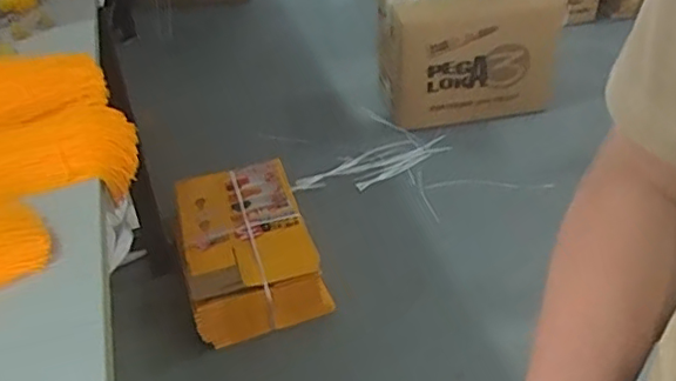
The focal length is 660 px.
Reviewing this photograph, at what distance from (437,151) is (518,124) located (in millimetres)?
244

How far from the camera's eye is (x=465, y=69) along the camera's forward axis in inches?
69.47

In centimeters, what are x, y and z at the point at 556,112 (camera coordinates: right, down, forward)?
(60.7, -21.7, 183.3)

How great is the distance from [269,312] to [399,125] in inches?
28.01

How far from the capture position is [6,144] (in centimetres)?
62.5

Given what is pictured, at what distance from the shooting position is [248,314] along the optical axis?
1.321 metres

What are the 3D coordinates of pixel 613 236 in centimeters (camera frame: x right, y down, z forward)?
(15.6, 2.6, 37.6)

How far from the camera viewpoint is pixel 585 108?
1780 millimetres

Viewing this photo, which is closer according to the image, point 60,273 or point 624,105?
point 624,105

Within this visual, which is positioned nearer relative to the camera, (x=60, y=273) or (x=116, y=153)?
(x=60, y=273)

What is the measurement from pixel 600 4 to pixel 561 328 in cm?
209.8

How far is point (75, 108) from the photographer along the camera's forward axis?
2.196 ft

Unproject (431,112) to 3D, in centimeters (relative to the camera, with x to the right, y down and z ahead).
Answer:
(25.5, -21.3, 180.4)

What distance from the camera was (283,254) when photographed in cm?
143.5

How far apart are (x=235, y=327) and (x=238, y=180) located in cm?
37.0

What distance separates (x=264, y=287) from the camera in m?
1.326

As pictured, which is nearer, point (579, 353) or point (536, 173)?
point (579, 353)

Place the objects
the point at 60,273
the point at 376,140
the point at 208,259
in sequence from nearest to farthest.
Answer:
1. the point at 60,273
2. the point at 208,259
3. the point at 376,140

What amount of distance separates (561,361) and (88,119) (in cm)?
50.3

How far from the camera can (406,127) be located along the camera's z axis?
1805 mm

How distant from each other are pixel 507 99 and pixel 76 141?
1406mm

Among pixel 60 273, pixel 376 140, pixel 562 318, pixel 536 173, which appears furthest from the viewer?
pixel 376 140

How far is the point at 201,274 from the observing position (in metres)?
1.337
